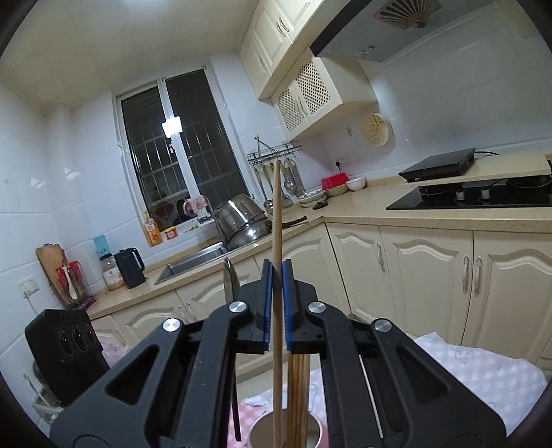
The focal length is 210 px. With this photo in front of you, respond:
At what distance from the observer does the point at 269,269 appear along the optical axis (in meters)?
0.111

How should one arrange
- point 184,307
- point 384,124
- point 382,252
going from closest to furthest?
point 382,252 < point 184,307 < point 384,124

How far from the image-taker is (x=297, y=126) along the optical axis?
1470 millimetres

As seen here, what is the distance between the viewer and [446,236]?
0.495 meters

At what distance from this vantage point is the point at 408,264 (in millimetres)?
681

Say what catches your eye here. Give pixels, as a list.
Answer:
- single wooden chopstick [276,221]
- black hob [476,197]
- pink checked cloth [253,408]
- pink cup [319,432]
- white cloth [483,365]

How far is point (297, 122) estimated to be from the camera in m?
1.450

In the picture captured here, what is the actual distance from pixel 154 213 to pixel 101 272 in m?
0.627

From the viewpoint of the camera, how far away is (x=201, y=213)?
133.3 cm

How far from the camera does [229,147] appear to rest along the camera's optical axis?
1.629 metres

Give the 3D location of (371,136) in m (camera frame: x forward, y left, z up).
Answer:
(1.241, -0.610, 0.498)

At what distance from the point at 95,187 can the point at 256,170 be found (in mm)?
1277

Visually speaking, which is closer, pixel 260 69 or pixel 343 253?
pixel 343 253

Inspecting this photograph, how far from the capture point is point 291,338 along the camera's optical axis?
6.7 cm

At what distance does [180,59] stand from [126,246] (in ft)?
5.287

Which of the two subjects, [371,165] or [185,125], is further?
[185,125]

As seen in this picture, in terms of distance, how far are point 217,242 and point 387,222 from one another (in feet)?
3.780

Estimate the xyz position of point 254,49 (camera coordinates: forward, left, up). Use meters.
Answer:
(1.267, 0.177, 1.237)
